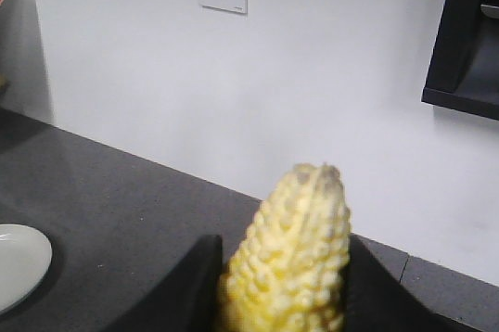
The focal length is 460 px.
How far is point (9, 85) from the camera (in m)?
1.101
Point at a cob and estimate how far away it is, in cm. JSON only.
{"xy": [278, 322], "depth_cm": 8.3}
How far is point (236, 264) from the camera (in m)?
0.097
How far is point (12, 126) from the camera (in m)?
1.085
